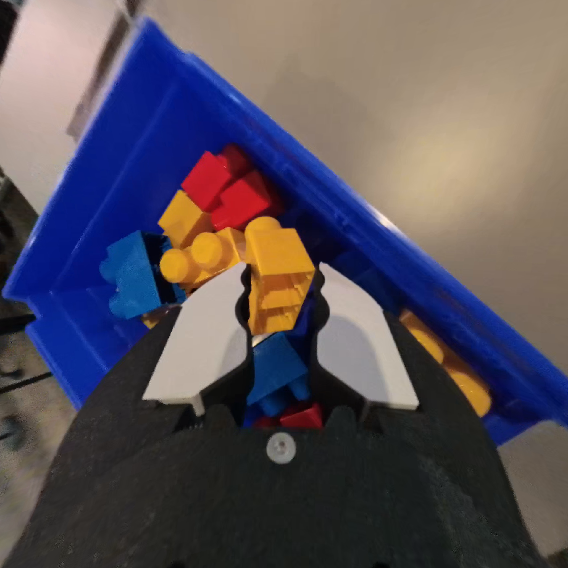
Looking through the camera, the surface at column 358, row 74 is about 18.8cm away.
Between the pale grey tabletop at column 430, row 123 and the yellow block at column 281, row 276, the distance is 16.2cm.
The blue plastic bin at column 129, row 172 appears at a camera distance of 17.3cm.
